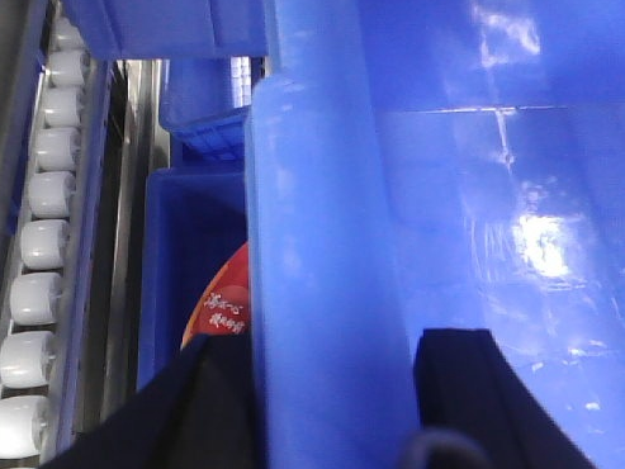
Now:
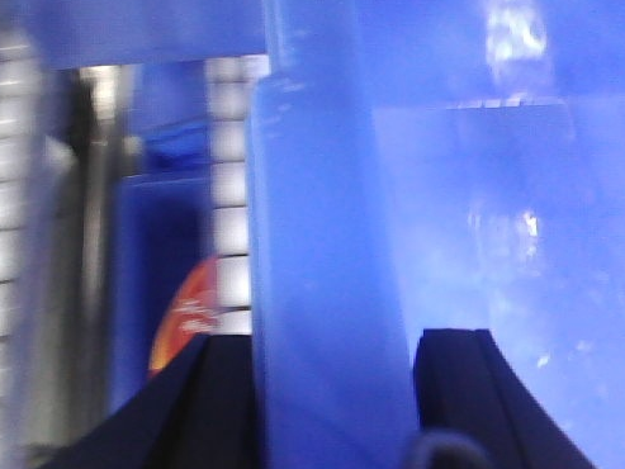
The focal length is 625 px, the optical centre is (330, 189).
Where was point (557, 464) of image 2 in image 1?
on the gripper
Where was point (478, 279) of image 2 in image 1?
[471, 276]
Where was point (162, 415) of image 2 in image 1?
on the gripper
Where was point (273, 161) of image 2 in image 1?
moved
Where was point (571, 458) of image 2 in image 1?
on the gripper
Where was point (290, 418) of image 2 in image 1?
moved
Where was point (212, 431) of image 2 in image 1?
on the gripper
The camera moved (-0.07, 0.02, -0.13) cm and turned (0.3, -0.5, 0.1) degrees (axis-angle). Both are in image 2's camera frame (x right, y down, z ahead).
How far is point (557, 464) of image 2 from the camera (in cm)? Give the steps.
Same point in image 1: it moves with the camera, so can't triangulate
Estimated depth ~ 7.5 cm
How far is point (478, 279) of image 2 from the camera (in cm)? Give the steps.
Same point in image 1: (471, 276)
Lens distortion: small
With the camera's turn undone = (471, 276) rotated by (-0.3, 0.5, -0.1) degrees = (477, 279)
Shift in x = 477 - 478 = -1 px, too small to triangulate
Estimated depth ~ 27.8 cm
